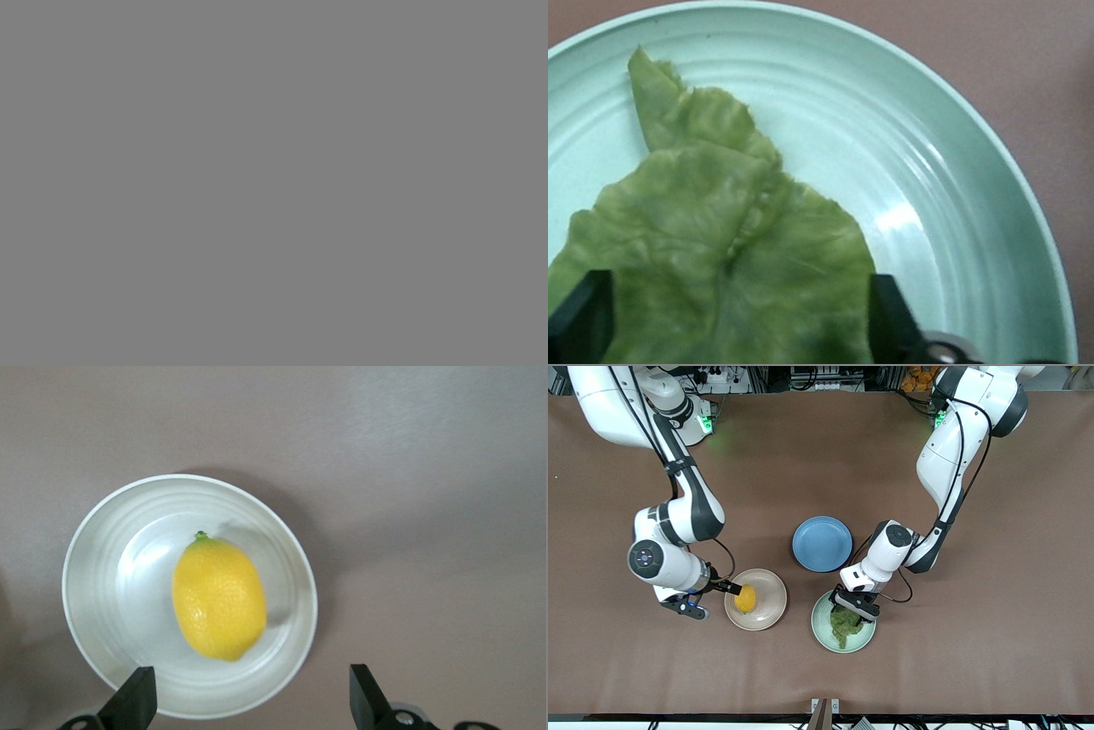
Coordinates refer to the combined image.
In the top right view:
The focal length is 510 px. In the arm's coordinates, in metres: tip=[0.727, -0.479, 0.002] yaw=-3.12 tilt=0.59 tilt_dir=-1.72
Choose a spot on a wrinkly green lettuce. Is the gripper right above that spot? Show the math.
Wrinkly green lettuce: at (716, 238)
Going straight down, the gripper lands at: (740, 304)
Gap right in the image ≈ -0.008 m
Gap up in the image ≈ 0.016 m
Image right, in the arm's axes = (cos(yaw), sin(yaw)) = (cos(-3.12), sin(-3.12)) = (-1.000, -0.022)
Image up, in the arm's axes = (-sin(yaw), cos(yaw)) = (0.022, -1.000)
Move = gap right × image right + gap up × image up = -0.008 × (-1.000, -0.022) + 0.016 × (0.022, -1.000) = (0.008, -0.016) m
Target = tip + move = (0.727, -0.479) + (0.008, -0.016) = (0.735, -0.495) m
Length of the move = √(0.008² + (-0.016)²) = 0.018 m
Lined up (within 0.02 m)? 0.018 < 0.02, so yes
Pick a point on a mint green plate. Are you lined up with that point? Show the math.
Mint green plate: at (926, 172)
Going straight down, the gripper lands at: (740, 304)
Gap right in the image ≈ 0.064 m
Gap up in the image ≈ 0.042 m
Image right, in the arm's axes = (cos(yaw), sin(yaw)) = (cos(-3.12), sin(-3.12)) = (-1.000, -0.022)
Image up, in the arm's axes = (-sin(yaw), cos(yaw)) = (0.022, -1.000)
Move = gap right × image right + gap up × image up = 0.064 × (-1.000, -0.022) + 0.042 × (0.022, -1.000) = (-0.063, -0.043) m
Target = tip + move = (0.727, -0.479) + (-0.063, -0.043) = (0.664, -0.522) m
Length of the move = √((-0.063)² + (-0.043)²) = 0.076 m
Lined up (within 0.02 m)? 0.076 ≥ 0.02, so no
